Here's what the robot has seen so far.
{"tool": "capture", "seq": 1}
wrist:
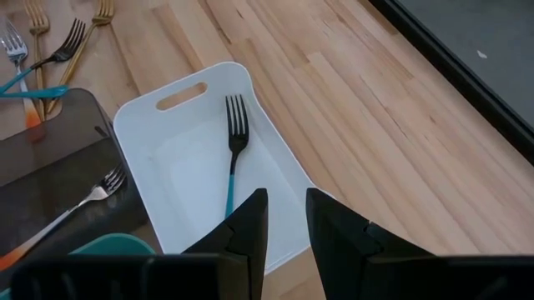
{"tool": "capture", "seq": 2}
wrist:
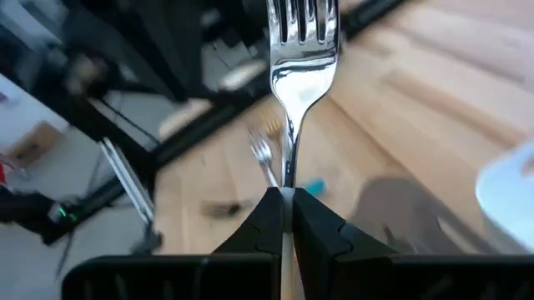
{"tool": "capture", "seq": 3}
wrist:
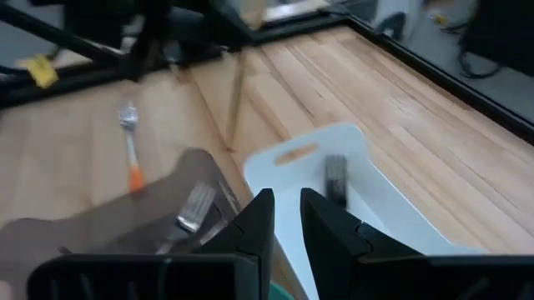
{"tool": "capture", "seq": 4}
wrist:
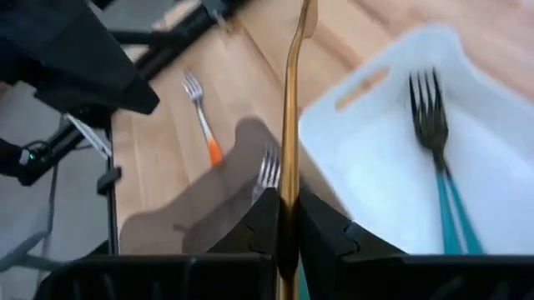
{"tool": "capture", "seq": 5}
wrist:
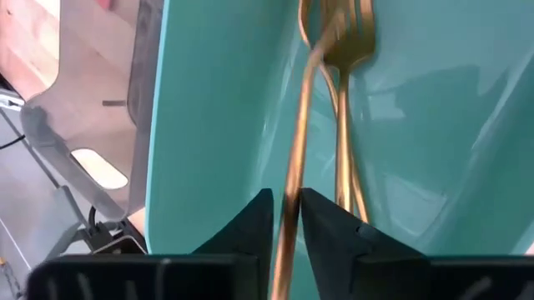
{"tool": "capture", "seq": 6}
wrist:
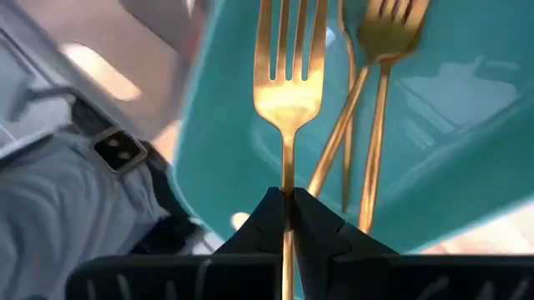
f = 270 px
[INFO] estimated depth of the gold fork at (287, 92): 10.5 cm
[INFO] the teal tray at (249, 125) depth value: 21.2 cm
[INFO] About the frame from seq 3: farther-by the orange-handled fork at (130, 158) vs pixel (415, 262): 34.5 cm
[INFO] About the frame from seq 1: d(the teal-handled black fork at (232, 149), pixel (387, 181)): 18.8 cm
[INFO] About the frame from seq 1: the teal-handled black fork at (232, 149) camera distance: 31.9 cm
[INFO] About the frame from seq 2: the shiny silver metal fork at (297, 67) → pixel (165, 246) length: 35.7 cm
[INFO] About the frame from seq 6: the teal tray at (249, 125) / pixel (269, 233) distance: 15.0 cm
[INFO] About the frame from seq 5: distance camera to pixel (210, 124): 15.0 cm
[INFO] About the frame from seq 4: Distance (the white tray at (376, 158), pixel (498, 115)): 9.9 cm
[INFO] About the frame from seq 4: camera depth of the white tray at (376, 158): 26.8 cm
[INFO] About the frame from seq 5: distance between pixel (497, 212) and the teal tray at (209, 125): 13.7 cm
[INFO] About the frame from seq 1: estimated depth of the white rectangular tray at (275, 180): 31.4 cm
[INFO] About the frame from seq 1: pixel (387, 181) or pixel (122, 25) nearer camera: pixel (387, 181)
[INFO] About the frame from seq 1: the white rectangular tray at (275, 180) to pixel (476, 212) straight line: 23.8 cm
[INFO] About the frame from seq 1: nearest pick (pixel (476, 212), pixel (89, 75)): pixel (476, 212)
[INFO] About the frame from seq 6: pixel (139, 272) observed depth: 3.5 cm
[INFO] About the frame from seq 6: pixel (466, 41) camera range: 13.1 cm
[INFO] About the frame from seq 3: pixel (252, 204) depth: 8.9 cm
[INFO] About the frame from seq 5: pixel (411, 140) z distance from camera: 13.9 cm
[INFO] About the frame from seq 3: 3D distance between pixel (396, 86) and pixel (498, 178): 21.5 cm
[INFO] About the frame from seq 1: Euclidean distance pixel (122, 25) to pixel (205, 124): 23.0 cm
